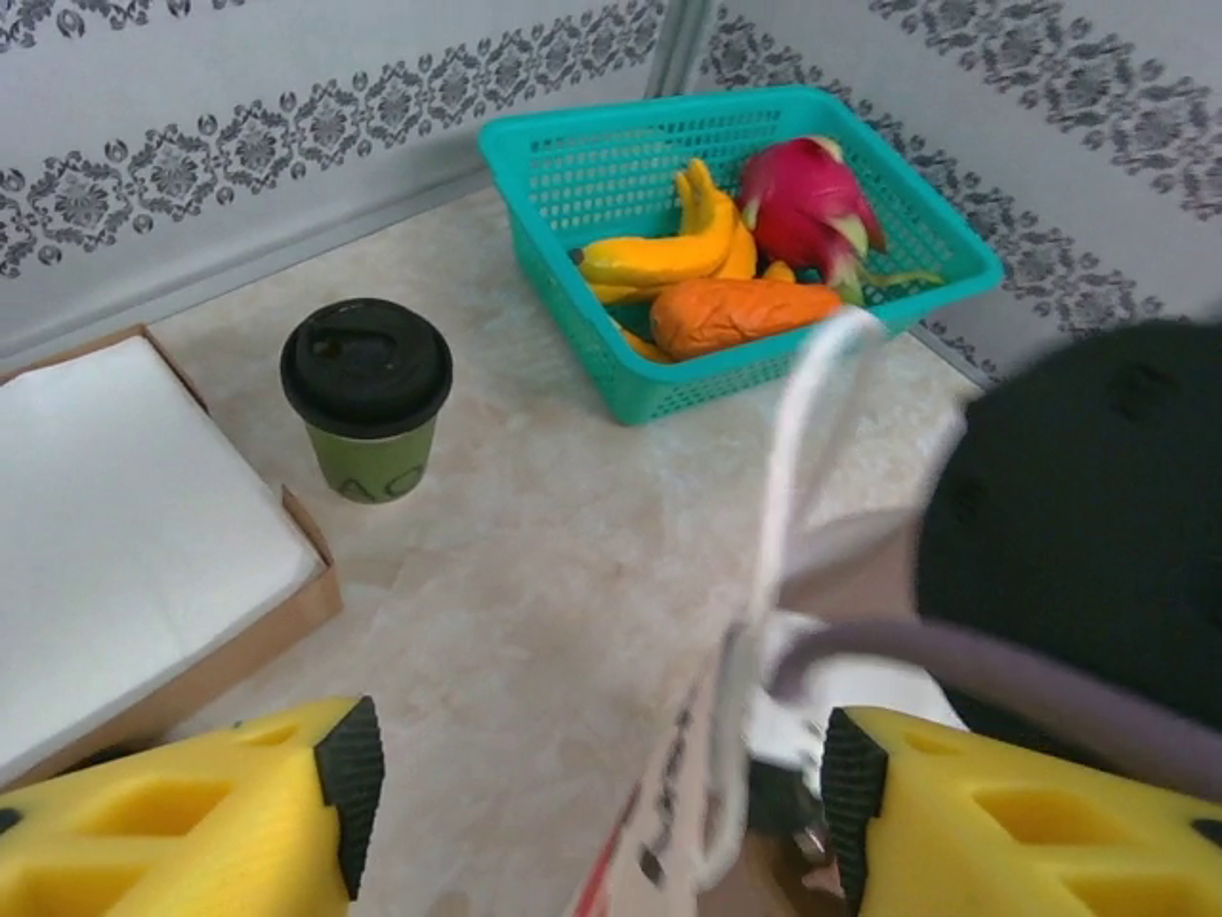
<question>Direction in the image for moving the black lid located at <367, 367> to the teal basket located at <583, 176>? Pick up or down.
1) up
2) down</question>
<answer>1) up</answer>
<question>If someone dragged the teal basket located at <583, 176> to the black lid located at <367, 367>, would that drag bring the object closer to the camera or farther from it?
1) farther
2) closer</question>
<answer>2) closer</answer>
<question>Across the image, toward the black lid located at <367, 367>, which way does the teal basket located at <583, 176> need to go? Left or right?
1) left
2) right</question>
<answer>1) left</answer>
